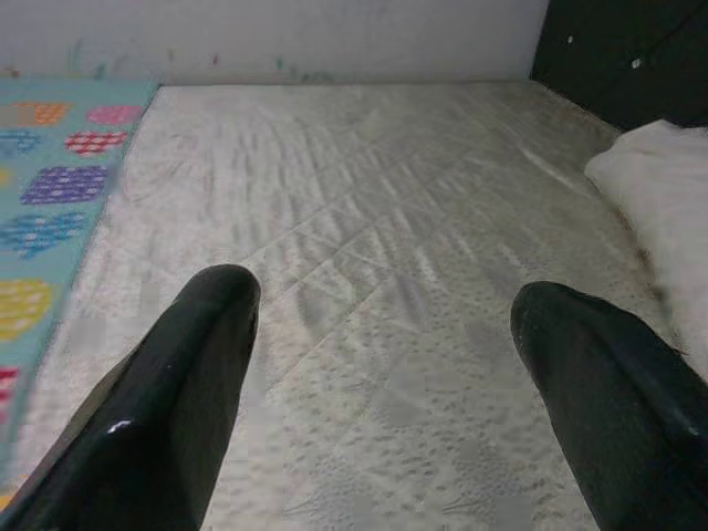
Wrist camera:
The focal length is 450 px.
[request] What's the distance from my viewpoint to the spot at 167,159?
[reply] 0.925m
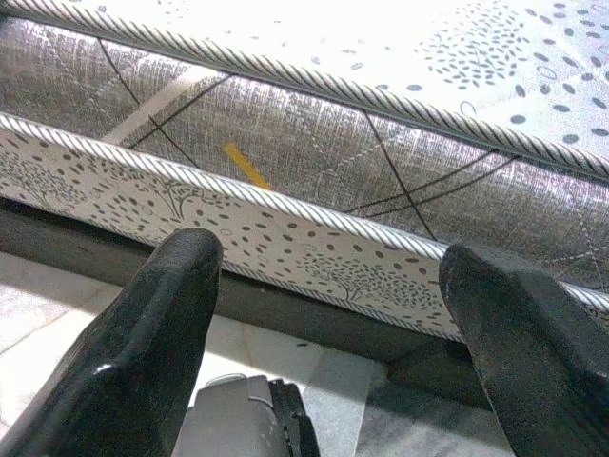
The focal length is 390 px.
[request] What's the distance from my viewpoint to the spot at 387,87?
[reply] 0.185m
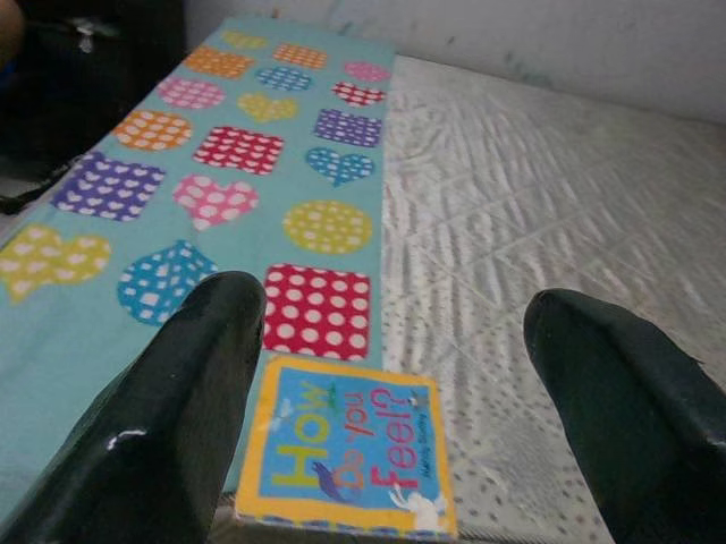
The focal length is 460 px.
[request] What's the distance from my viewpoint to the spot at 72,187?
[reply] 0.631m
